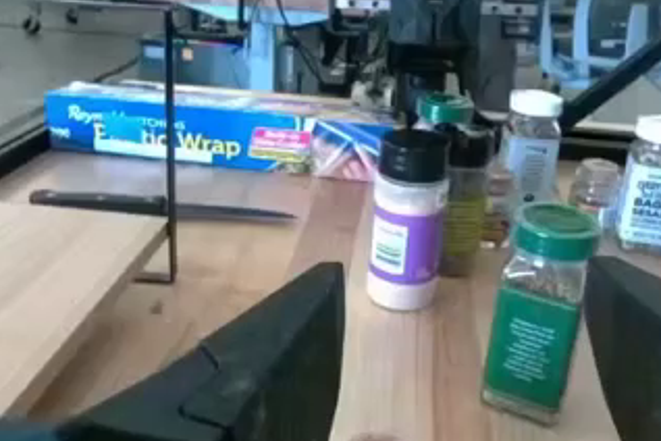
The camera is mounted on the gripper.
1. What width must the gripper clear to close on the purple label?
around 4.2 cm
